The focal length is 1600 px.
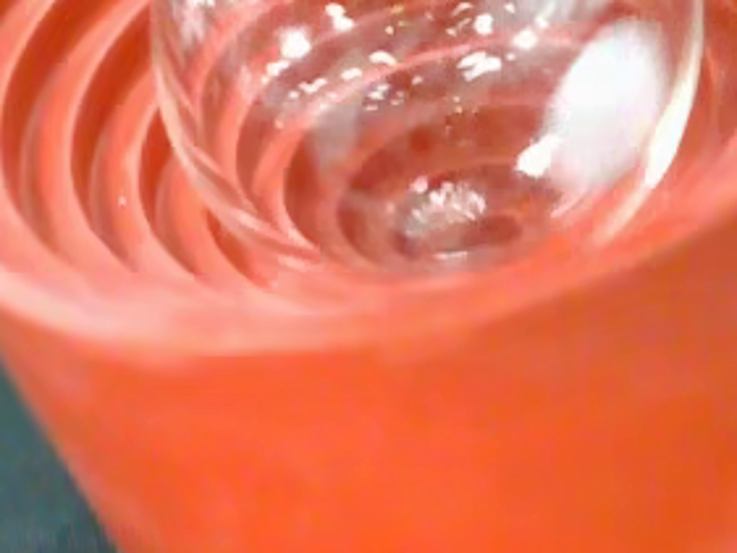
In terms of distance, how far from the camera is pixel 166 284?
0.14m

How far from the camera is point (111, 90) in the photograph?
158 mm

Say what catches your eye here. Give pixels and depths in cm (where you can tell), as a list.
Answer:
- ribbed cup [478,373]: 11.2 cm
- bulb [426,32]

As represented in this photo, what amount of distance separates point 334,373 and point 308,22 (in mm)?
43

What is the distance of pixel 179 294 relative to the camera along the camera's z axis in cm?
13.8

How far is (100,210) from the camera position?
147 mm

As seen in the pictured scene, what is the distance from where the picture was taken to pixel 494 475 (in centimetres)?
11.9

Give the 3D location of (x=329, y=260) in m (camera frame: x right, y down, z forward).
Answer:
(-0.004, -0.001, 0.143)

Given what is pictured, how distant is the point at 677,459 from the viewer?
0.403ft

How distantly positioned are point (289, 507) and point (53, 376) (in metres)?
0.02

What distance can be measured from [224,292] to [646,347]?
0.04 meters

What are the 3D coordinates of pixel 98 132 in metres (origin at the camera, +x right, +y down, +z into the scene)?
(-0.026, -0.014, 0.155)

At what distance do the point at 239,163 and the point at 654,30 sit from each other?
1.47 inches

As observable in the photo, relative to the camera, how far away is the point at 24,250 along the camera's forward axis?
134mm

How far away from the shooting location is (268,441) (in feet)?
0.39
